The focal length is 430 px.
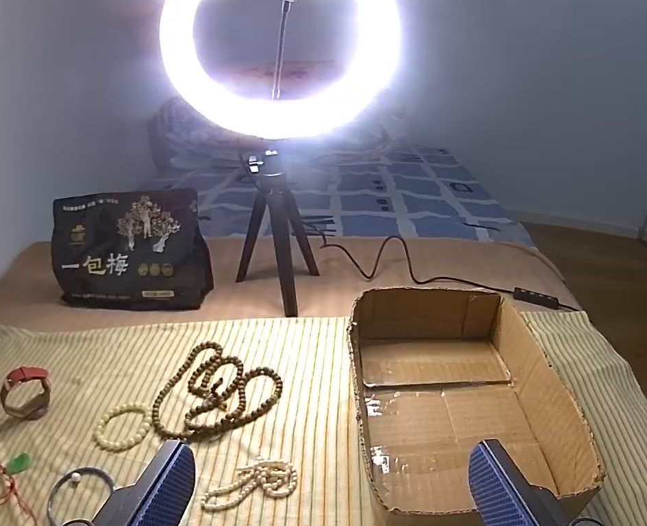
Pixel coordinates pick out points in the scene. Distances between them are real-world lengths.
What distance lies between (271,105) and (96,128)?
728 millimetres

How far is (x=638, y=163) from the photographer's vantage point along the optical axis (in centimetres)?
160.1

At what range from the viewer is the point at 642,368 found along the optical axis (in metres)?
0.900

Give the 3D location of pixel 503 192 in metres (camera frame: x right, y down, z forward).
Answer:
(0.798, -0.335, 1.774)

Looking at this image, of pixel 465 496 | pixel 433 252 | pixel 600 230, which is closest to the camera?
pixel 465 496

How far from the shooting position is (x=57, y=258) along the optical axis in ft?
1.728

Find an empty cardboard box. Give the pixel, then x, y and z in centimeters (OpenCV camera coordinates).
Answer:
[451, 397], at (12.2, 12.5, 37.5)

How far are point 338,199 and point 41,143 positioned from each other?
68.1 cm

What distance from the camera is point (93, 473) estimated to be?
0.968ft

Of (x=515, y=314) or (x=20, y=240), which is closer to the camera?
(x=515, y=314)

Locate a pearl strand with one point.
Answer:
(255, 484)

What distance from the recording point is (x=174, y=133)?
1.225 meters

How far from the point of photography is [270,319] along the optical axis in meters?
0.500

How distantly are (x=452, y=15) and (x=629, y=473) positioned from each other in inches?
67.25

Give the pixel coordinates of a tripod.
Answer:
[280,32]

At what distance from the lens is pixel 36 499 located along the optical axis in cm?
26.2

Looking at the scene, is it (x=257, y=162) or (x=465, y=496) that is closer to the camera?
(x=465, y=496)

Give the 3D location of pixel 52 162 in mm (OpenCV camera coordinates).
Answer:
(-589, -245, 784)

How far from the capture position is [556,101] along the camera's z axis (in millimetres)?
1562

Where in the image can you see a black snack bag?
[130,252]

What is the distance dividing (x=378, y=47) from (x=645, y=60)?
72.58 inches
